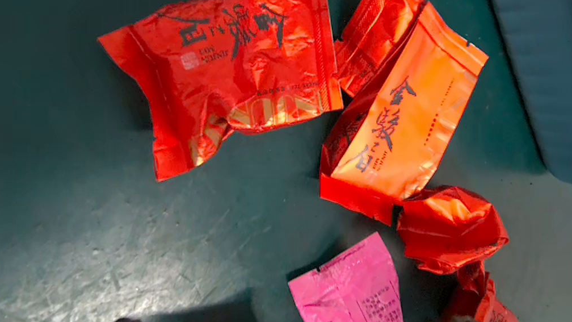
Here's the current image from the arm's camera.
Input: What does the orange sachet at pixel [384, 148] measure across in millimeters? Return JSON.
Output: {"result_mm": 55}
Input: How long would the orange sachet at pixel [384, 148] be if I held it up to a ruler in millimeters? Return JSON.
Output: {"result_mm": 99}
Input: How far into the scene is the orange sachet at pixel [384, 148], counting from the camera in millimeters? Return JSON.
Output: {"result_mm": 184}
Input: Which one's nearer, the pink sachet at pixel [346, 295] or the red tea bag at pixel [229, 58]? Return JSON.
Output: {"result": "red tea bag"}
